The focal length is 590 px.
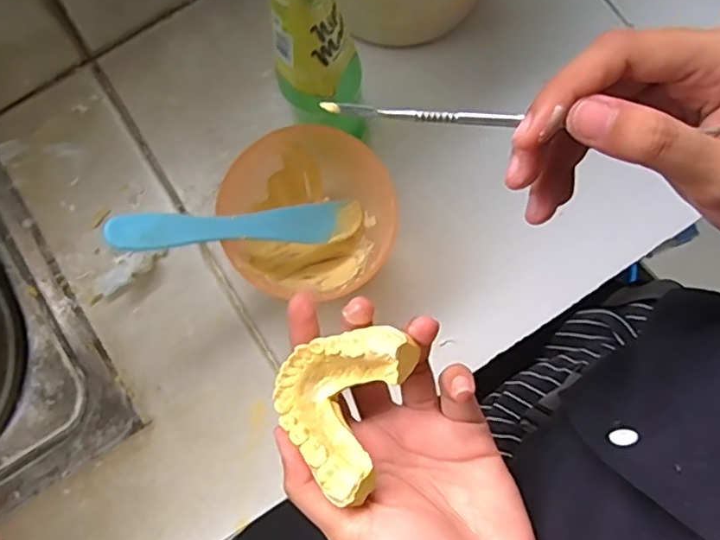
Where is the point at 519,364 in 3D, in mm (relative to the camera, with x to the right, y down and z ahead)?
(131, 77, 483)

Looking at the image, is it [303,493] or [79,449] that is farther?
[79,449]

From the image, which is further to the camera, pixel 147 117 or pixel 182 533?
pixel 147 117

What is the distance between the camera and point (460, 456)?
263 millimetres

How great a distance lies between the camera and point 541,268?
0.447 metres

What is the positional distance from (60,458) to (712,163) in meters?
0.465

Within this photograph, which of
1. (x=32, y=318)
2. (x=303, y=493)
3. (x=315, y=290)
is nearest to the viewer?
(x=303, y=493)

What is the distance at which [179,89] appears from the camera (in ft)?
1.627

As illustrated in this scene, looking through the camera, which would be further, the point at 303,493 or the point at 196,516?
the point at 196,516

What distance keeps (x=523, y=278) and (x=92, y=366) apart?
34.2 centimetres

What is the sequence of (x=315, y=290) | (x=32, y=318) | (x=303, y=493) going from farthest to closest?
(x=32, y=318), (x=315, y=290), (x=303, y=493)

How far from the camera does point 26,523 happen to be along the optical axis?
1.451 feet

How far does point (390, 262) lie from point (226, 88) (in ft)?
0.673

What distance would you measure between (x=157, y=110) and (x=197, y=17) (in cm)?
9.0

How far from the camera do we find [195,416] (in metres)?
0.449

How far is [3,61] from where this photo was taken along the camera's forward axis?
0.512 m

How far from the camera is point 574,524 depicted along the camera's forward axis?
24.1cm

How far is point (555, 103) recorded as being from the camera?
0.641 feet

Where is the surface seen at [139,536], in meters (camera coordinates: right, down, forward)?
(-0.160, 0.194, 0.436)

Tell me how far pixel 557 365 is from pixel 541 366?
0.013 metres

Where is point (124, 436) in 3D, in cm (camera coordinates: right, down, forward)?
(-17.7, 12.6, 45.0)

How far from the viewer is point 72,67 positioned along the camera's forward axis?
505 mm

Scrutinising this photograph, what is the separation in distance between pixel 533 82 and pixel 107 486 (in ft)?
1.533
